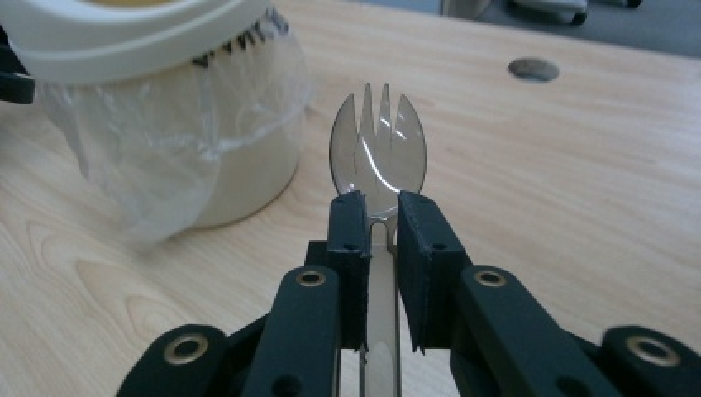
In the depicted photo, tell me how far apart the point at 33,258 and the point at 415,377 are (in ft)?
0.896

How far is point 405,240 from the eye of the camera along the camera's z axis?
0.300ft

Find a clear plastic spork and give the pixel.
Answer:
[377,156]

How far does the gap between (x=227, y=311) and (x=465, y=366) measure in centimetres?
17.9

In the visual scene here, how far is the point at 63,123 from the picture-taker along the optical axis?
0.197 meters

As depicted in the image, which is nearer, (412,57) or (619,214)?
(619,214)

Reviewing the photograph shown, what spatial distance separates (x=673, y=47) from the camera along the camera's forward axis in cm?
143.7

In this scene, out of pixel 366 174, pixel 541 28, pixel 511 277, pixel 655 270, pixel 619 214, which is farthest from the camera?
pixel 541 28

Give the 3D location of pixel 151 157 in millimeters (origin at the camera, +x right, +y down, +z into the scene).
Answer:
(-108, -22, 194)

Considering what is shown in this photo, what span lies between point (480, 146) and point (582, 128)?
0.291 feet

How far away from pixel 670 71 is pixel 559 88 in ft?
0.357

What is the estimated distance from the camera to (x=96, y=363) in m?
0.201

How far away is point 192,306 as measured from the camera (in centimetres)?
21.9

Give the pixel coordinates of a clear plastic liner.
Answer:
(157,156)

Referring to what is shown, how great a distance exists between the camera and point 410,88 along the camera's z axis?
1.175 feet

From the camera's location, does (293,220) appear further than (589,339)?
Yes

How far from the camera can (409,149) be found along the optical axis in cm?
15.7

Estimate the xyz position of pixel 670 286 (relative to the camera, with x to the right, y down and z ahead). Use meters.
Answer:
(0.181, 0.050, 0.201)

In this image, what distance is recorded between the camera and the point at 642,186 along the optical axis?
0.250 m
